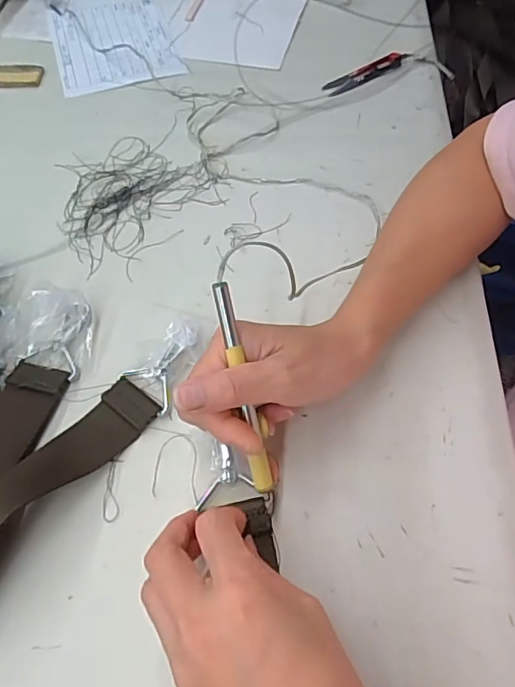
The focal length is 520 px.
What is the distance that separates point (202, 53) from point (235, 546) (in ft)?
1.924

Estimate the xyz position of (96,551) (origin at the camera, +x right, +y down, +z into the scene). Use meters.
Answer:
(-0.095, 0.123, 0.328)

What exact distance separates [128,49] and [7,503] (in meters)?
0.530

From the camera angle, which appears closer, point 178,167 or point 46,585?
point 46,585

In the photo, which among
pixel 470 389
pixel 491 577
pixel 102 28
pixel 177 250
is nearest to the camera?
pixel 491 577

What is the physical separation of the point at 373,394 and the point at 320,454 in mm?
58

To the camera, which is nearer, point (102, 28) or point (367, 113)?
point (367, 113)

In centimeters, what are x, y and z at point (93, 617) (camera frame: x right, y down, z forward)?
(-9.1, 15.3, 31.2)

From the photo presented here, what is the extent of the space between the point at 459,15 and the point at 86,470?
4.116 ft

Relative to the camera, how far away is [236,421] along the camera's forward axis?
0.290 meters

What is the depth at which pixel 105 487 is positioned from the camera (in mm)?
346

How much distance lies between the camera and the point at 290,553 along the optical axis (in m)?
0.317

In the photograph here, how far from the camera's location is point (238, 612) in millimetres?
229

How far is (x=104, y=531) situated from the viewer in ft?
1.094

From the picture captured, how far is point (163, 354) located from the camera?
381mm

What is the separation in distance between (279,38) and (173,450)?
1.804 ft

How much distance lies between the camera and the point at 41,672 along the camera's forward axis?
29.9cm

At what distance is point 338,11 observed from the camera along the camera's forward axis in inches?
26.48

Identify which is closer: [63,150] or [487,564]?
[487,564]

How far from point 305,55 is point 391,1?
188 mm

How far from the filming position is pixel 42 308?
39.7 cm

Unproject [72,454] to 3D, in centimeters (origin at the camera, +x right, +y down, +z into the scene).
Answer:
(-11.7, 6.9, 34.7)

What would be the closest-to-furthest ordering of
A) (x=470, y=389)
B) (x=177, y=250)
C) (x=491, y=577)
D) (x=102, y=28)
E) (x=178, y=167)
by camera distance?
(x=491, y=577), (x=470, y=389), (x=177, y=250), (x=178, y=167), (x=102, y=28)
